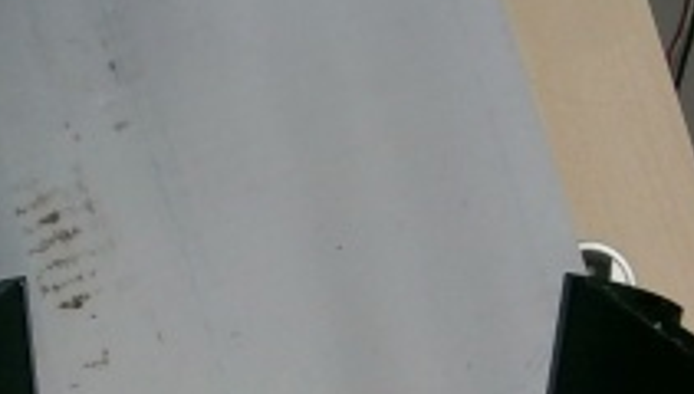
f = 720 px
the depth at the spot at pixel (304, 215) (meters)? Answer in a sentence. The spot at pixel (304, 215) lies at roughly 0.383m from the camera.
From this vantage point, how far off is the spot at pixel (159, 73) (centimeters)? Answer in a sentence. The camera is separated from the spot at pixel (159, 73) by 37.4cm.
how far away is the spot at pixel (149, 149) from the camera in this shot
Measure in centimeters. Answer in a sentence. From the viewpoint of this photo, the spot at pixel (149, 149) is 36.9cm away.
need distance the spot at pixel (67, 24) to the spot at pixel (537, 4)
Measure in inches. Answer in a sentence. The spot at pixel (537, 4) lies at a distance from the spot at pixel (67, 24) of about 10.4in.
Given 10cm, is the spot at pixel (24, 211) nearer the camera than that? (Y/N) N
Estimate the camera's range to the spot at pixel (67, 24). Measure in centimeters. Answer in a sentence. The spot at pixel (67, 24) has a depth from the camera of 36.6cm.
